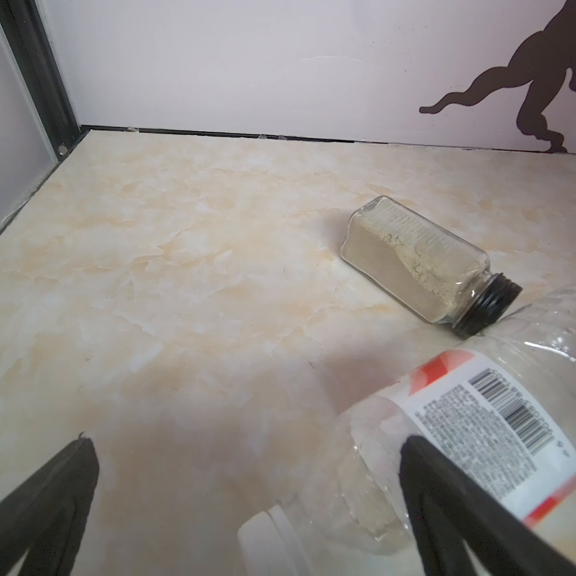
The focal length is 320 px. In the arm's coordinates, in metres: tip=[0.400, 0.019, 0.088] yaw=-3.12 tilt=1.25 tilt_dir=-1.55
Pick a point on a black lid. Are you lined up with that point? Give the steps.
Black lid: pixel (488, 306)
Where the gripper would land if lowered vertically: (242, 515)
Error right in the image ≈ 0.146 m
Error up in the image ≈ 0.091 m
Image right, in the arm's axes = (cos(yaw), sin(yaw)) = (cos(-3.12), sin(-3.12)) = (-1.000, -0.022)
Image up, in the arm's axes = (-sin(yaw), cos(yaw)) = (0.022, -1.000)
Move = error right × image right + error up × image up = 0.146 × (-1.000, -0.022) + 0.091 × (0.022, -1.000) = (-0.144, -0.094) m
Target = tip + move = (0.400, 0.019) + (-0.144, -0.094) = (0.256, -0.075) m
Length of the move = √((-0.144)² + (-0.094)²) = 0.172 m
Lined up (within 0.02 m)? 0.172 ≥ 0.02, so no
